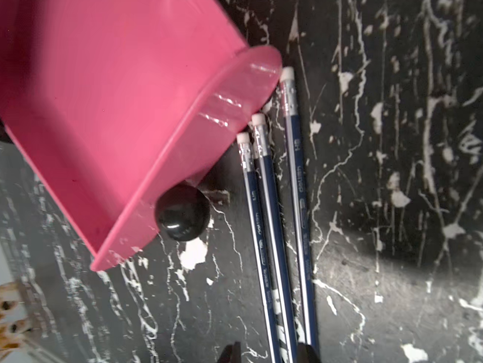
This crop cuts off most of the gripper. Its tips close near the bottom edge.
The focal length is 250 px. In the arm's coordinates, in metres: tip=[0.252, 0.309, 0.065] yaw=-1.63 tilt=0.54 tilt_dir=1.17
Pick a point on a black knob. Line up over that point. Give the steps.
Black knob: pixel (182, 213)
Going straight down, the gripper lands at: (318, 286)
Error right in the image ≈ -0.066 m
Error up in the image ≈ 0.039 m
Image right, in the arm's axes = (cos(yaw), sin(yaw)) = (cos(-1.63), sin(-1.63)) = (-0.059, -0.998)
Image up, in the arm's axes = (-sin(yaw), cos(yaw)) = (0.998, -0.059)
Move = error right × image right + error up × image up = -0.066 × (-0.059, -0.998) + 0.039 × (0.998, -0.059) = (0.043, 0.064) m
New position = tip + move = (0.252, 0.309) + (0.043, 0.064) = (0.295, 0.373) m
Distance to move = √(0.043² + 0.064²) = 0.077 m
Lined up before moving (within 0.02 m)? 0.077 ≥ 0.02, so no
